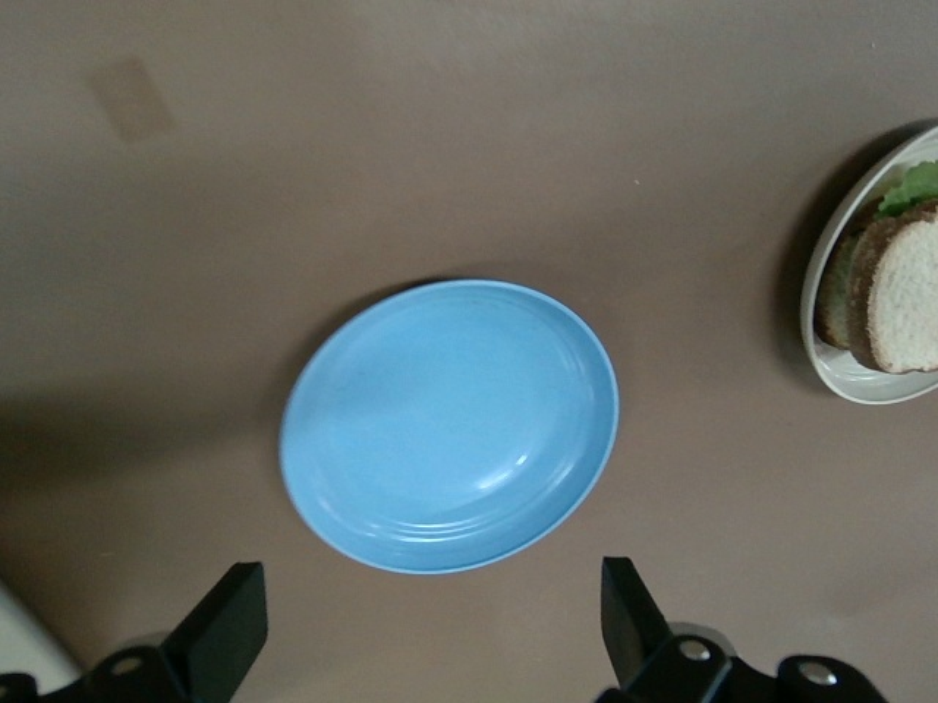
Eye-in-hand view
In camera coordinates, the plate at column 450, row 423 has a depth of 344 mm.
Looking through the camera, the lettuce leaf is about 339 mm away.
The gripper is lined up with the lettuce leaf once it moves 277 mm right and 148 mm up.
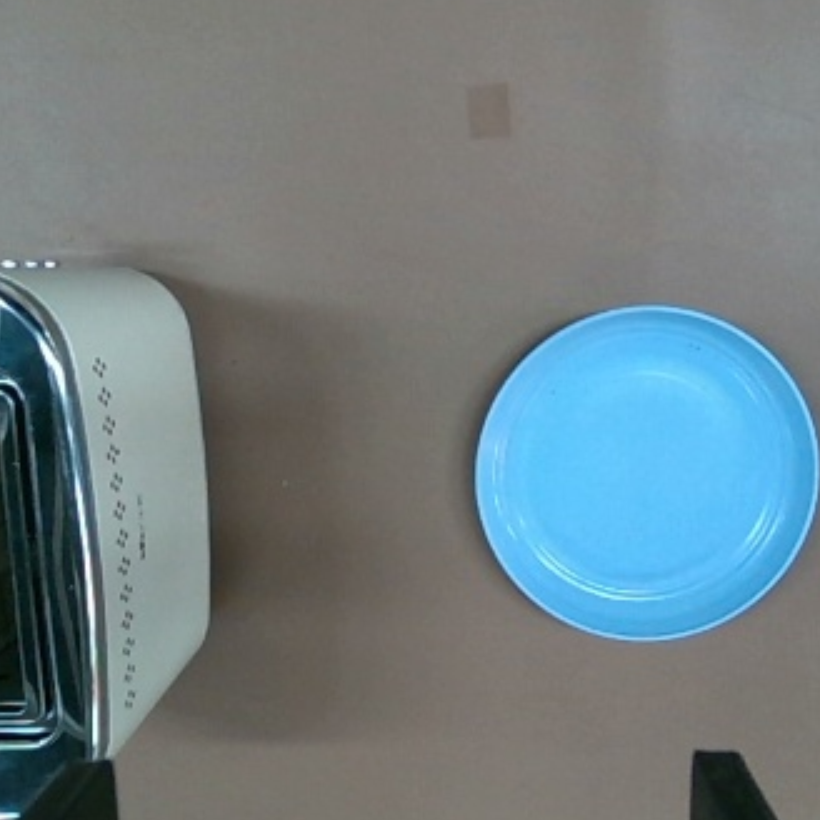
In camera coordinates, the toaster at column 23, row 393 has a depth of 399 mm.
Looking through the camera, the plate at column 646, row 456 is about 574 mm away.
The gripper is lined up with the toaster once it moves 176 mm left and 48 mm up.
